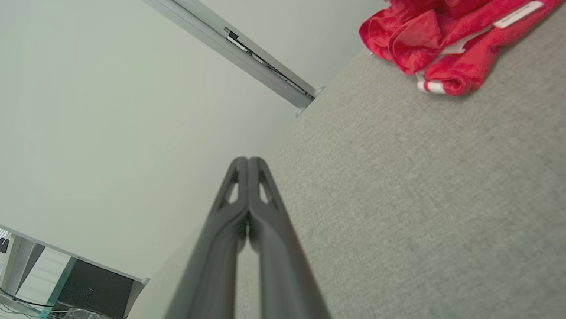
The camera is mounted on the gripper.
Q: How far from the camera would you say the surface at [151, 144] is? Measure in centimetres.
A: 77 centimetres.
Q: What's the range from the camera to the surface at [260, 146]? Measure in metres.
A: 0.80 metres.
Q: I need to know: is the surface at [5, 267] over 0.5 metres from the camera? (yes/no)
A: Yes.
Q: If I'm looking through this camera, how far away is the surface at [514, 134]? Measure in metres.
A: 0.17 metres.
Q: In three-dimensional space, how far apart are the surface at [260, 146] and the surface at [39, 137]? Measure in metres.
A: 0.62 metres.
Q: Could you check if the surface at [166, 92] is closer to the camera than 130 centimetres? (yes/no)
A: Yes.
